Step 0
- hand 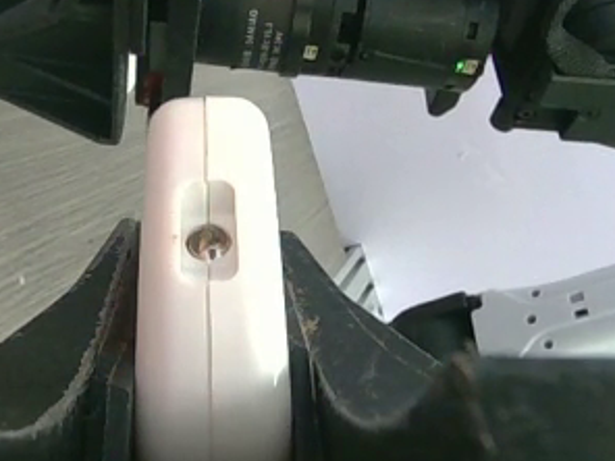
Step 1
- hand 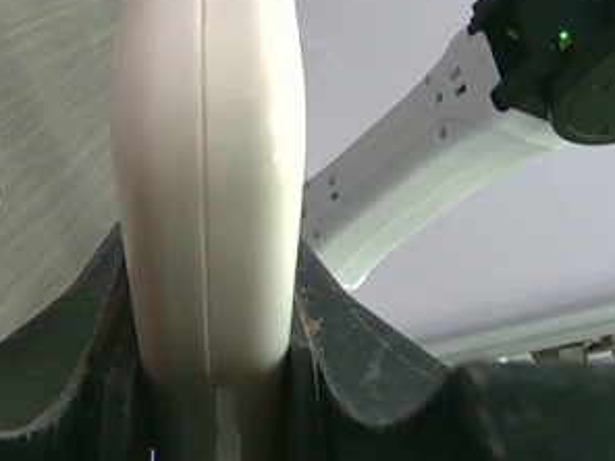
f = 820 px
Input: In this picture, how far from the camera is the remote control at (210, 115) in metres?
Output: 0.071
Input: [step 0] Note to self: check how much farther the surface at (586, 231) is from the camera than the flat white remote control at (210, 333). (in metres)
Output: 0.747
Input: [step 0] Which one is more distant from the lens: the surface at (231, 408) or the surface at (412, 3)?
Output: surface at (412, 3)
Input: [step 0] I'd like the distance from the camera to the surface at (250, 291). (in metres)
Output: 0.092
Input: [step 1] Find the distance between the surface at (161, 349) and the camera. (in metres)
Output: 0.088
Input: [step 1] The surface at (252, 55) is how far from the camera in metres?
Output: 0.073
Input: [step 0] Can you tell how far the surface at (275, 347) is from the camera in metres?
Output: 0.090
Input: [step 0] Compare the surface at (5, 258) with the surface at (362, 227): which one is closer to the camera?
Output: surface at (5, 258)
